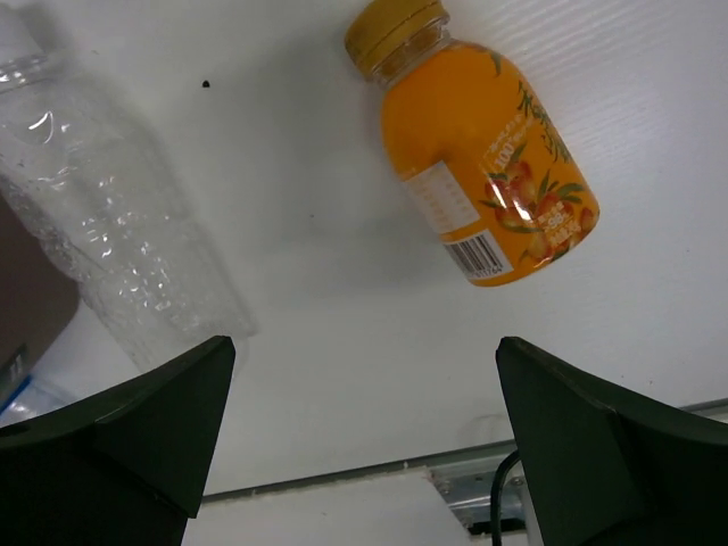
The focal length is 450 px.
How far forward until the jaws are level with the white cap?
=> 0.141 m
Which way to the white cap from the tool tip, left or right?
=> left
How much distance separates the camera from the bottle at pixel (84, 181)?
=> 0.251 m
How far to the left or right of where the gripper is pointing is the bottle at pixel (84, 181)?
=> 0.159 m to the left
